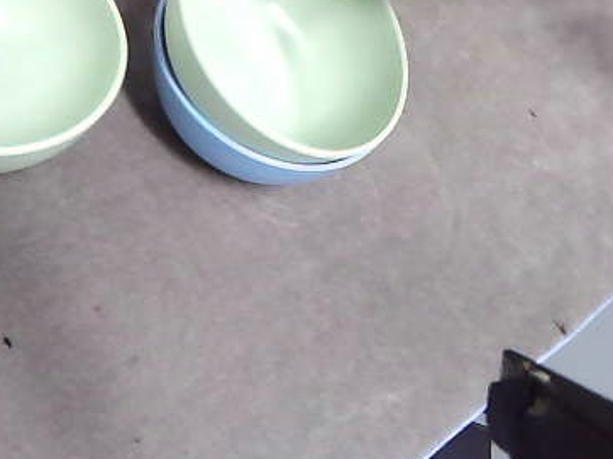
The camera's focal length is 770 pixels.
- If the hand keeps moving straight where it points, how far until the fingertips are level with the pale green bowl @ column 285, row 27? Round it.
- 0.36 m
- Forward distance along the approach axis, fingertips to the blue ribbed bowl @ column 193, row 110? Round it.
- 0.26 m
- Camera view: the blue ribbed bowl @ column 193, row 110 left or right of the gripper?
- Left
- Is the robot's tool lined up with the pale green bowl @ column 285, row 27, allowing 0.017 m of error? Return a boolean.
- False
